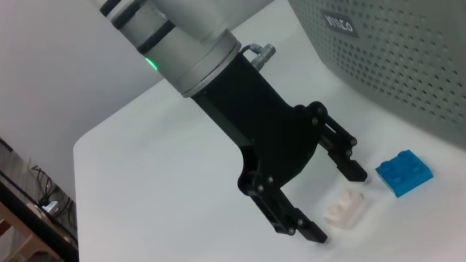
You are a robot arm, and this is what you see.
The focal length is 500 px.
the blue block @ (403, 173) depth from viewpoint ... 0.383 m
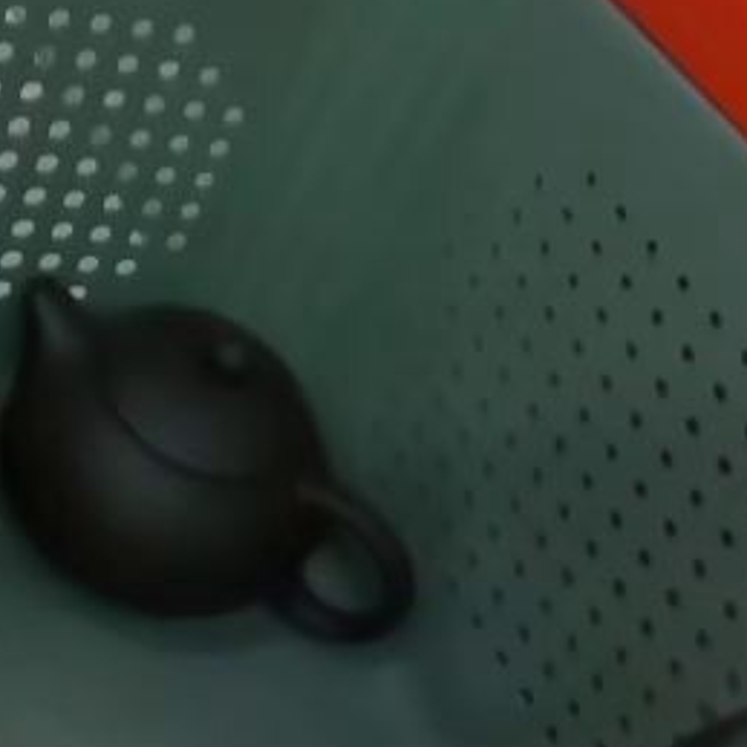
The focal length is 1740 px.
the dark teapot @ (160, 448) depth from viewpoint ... 0.393 m
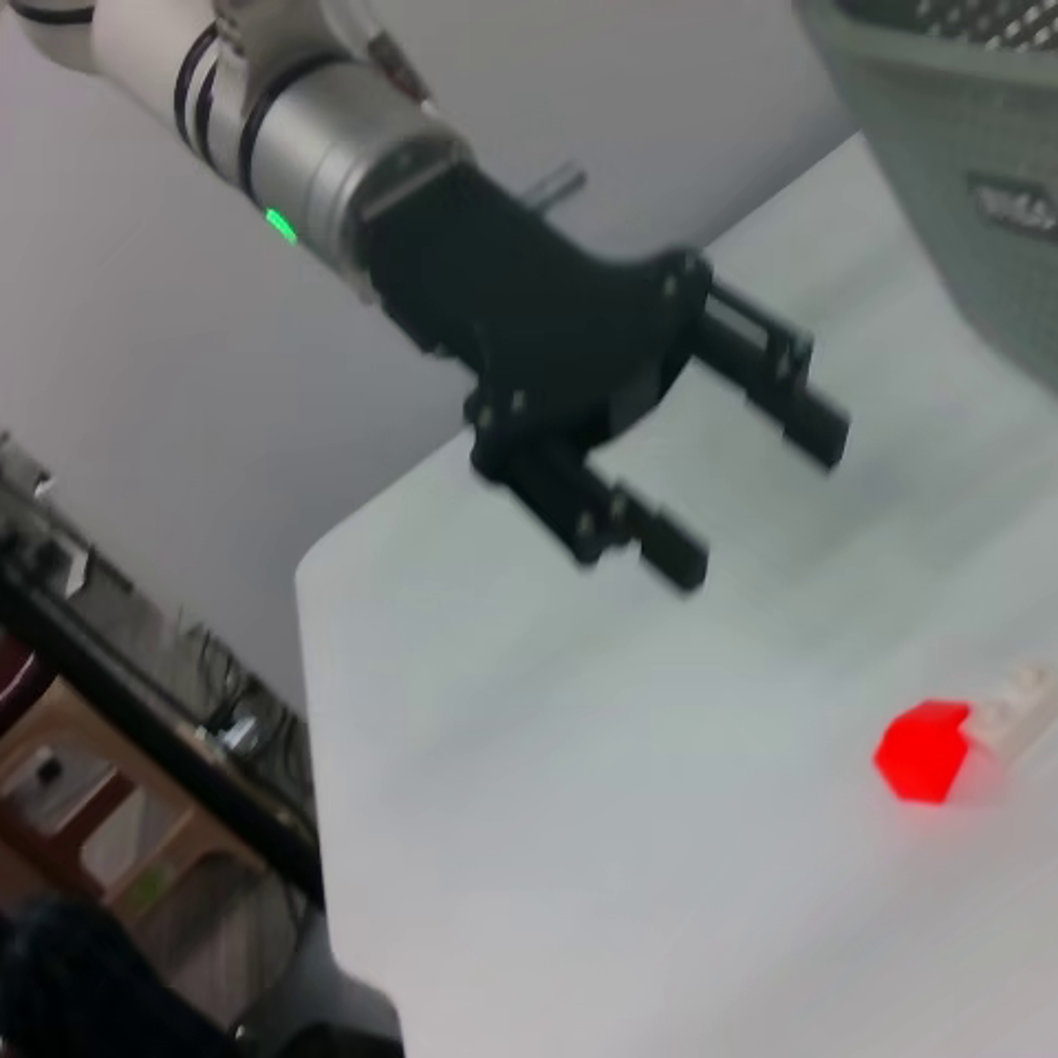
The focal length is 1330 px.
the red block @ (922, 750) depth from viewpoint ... 0.399 m
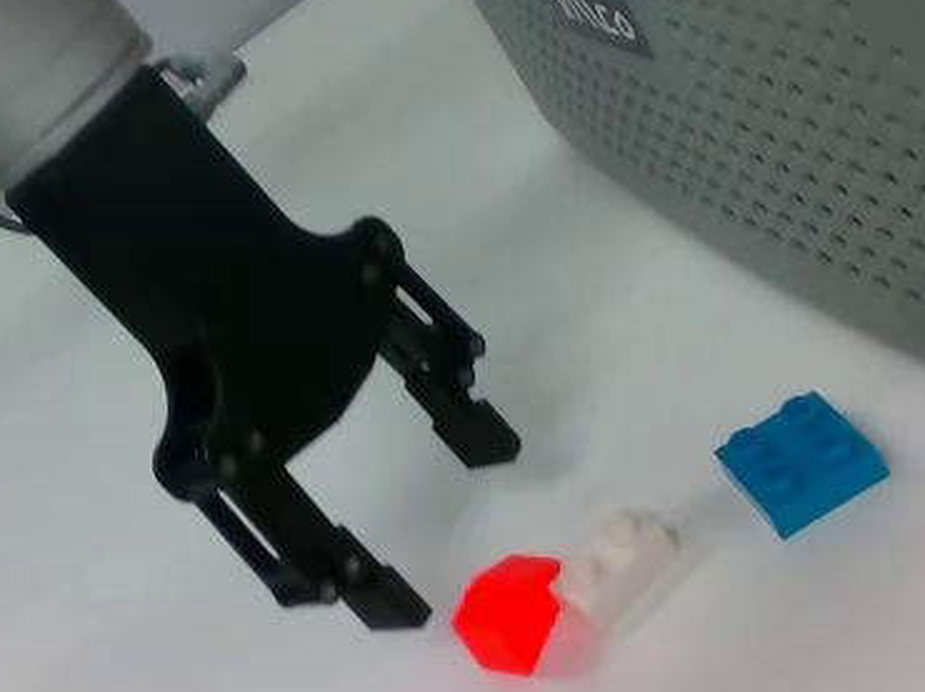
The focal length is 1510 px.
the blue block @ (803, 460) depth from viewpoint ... 0.384 m
